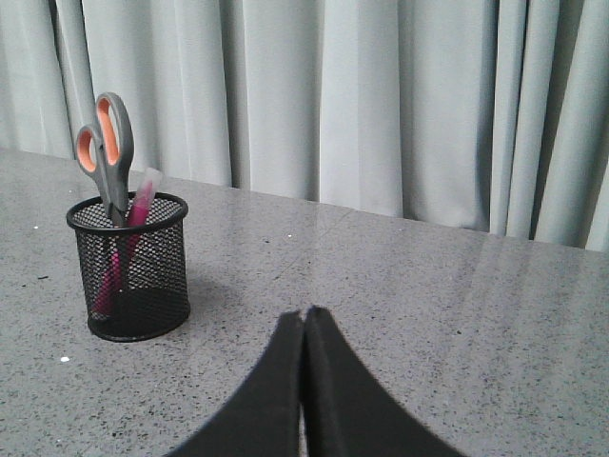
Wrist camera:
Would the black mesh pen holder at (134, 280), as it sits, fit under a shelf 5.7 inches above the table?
Yes
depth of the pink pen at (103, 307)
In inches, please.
13.9 inches
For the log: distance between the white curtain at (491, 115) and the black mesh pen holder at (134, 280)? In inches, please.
19.2 inches
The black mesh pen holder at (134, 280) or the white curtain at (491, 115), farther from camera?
The white curtain
